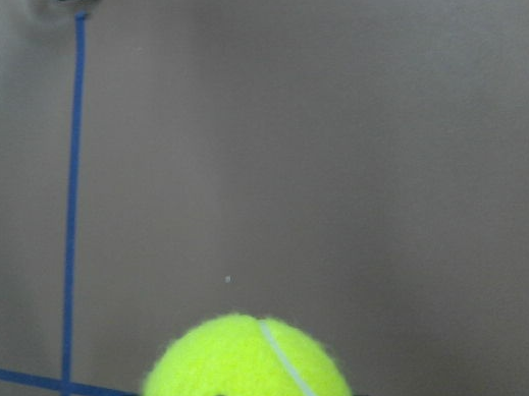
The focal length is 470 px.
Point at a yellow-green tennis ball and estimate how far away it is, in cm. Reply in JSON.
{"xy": [237, 359], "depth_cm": 12.4}
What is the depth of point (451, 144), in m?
0.344
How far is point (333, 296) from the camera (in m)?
0.357
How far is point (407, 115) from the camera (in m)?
0.357
